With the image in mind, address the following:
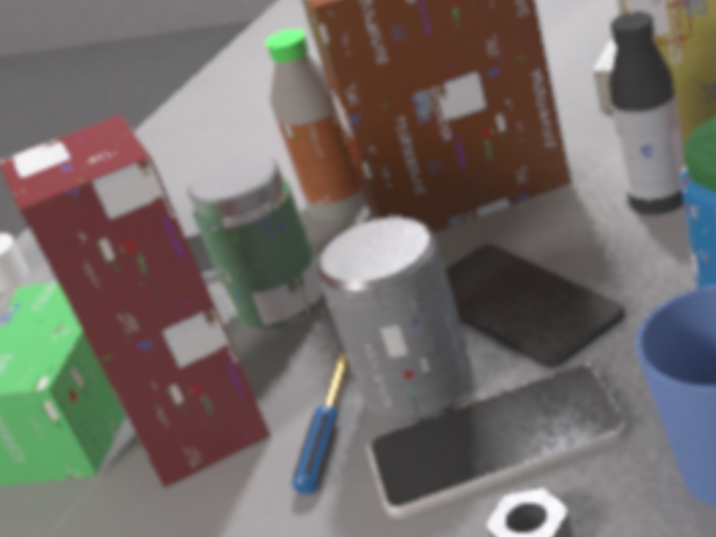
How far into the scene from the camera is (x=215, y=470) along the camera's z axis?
31.35 inches

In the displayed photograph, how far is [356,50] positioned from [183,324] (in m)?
0.247

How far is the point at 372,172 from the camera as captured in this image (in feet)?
3.040

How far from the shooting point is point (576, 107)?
107.7 cm

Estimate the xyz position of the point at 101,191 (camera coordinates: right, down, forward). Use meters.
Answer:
(-0.137, -0.041, 0.700)

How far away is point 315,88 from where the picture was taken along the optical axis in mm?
971

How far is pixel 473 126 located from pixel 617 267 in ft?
0.516

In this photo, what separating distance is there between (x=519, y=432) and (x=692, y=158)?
0.191 m

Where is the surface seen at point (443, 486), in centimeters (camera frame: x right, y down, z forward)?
(4.9, 12.6, 71.1)

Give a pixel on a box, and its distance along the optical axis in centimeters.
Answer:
(692,6), 90.7 centimeters

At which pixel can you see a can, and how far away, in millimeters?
(397,318), 734 millimeters

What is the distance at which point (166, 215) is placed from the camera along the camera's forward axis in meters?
0.719

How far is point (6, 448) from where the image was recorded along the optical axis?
0.824 m

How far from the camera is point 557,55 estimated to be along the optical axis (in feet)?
3.850

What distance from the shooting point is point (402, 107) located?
2.978ft
